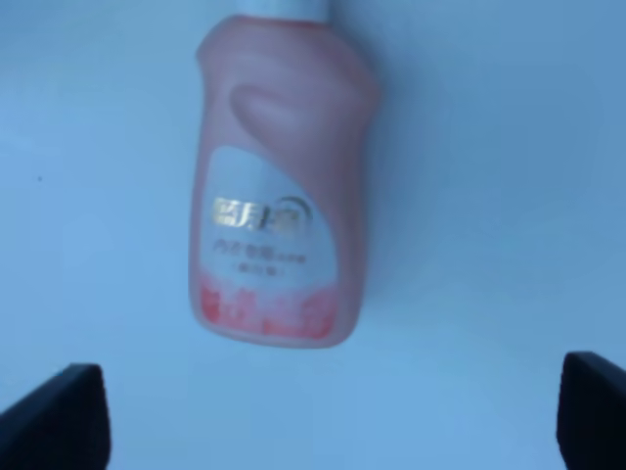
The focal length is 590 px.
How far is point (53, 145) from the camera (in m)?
0.205
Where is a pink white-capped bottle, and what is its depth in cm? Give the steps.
Pixel: (277, 254)
Edge pixels: (197, 169), (361, 175)
Apparent size = sqrt((361 - 197)^2 + (175 - 169)^2) = 164 px
True size: about 5.0 cm
Depth = focal length * true size / apparent size = 590 * 5.0 / 164 = 18.0 cm
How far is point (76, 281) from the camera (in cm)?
22.0
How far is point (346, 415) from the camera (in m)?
0.223
